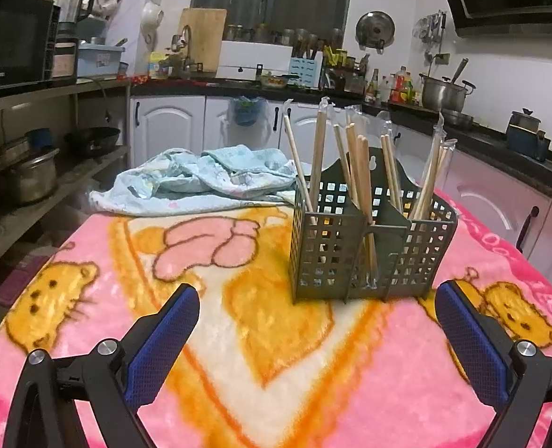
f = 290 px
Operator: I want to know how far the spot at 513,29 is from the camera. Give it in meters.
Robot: 0.772
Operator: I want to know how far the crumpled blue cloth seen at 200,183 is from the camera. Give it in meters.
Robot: 0.525
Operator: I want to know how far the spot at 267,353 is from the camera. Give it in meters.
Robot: 0.246
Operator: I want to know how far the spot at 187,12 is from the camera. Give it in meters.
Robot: 1.527
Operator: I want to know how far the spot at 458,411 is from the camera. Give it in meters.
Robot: 0.177
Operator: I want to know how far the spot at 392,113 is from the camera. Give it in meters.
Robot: 1.088
